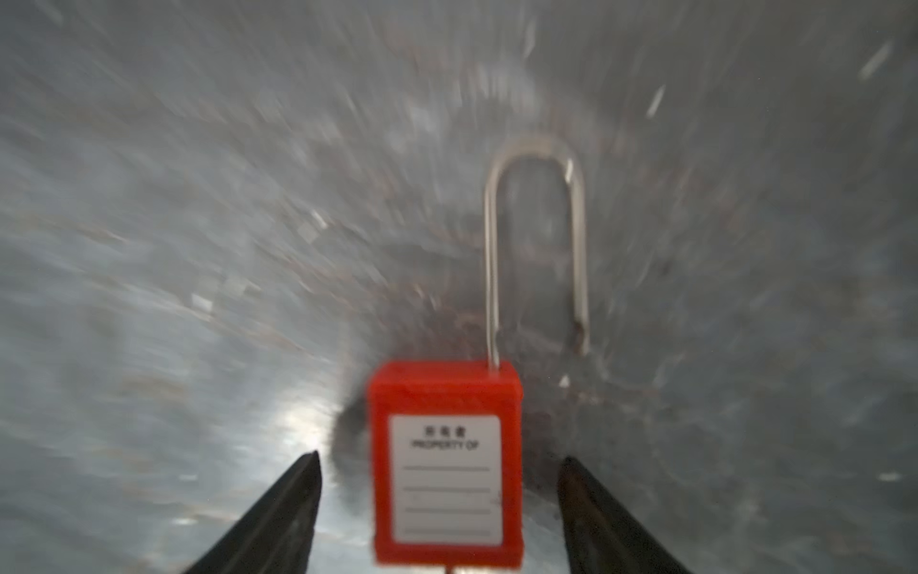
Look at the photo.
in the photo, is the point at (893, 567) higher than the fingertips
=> No.
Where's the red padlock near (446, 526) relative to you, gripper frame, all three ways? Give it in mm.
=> Right 3 mm, down 4 mm, back 12 mm.
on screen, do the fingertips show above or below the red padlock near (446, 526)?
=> Above.
